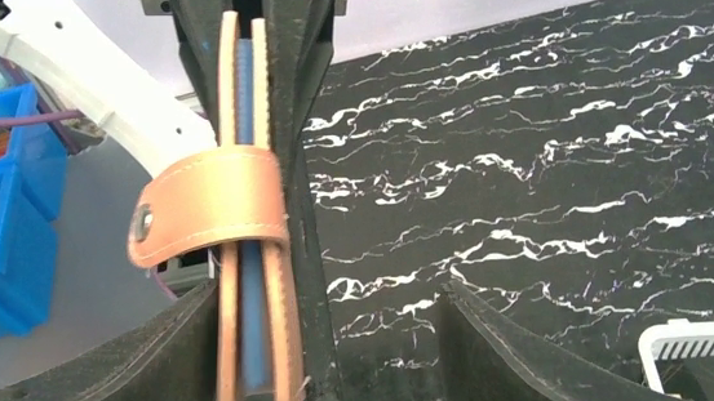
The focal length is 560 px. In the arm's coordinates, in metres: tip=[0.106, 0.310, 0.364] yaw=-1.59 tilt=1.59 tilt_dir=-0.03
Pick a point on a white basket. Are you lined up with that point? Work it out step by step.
White basket: pixel (674, 341)
Where the gripper would land if lowered vertically: below the image
Offset right in the image ≈ 0.224 m
Offset up in the image ≈ 0.127 m
Image right, in the arm's axes = (cos(yaw), sin(yaw)) = (cos(-1.59), sin(-1.59)) = (-0.019, -1.000)
Image up, in the arm's axes = (-sin(yaw), cos(yaw)) = (1.000, -0.019)
Move = offset right · image right + offset up · image up = 0.224 · (-0.019, -1.000) + 0.127 · (1.000, -0.019) = (0.123, -0.226) m
Target = tip + move = (0.106, 0.310) + (0.123, -0.226) = (0.229, 0.084) m
Distance to move = √(0.123² + (-0.226)²) = 0.257 m
Lined up (within 0.02 m)? 0.257 ≥ 0.02, so no
